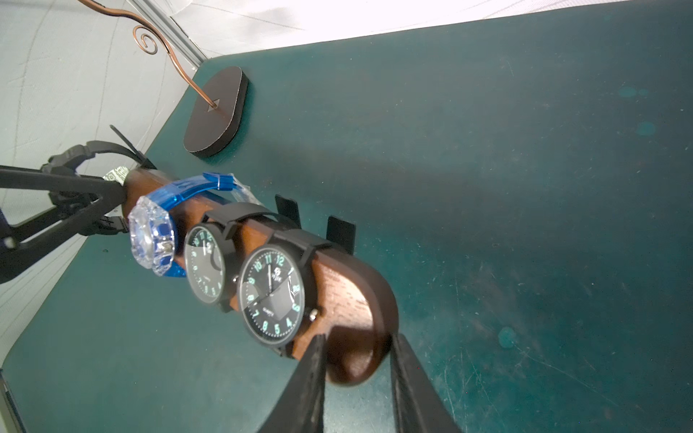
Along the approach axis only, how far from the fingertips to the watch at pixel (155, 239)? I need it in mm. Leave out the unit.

55

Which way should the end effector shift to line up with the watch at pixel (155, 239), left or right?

left

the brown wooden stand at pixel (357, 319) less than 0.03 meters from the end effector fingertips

Yes.

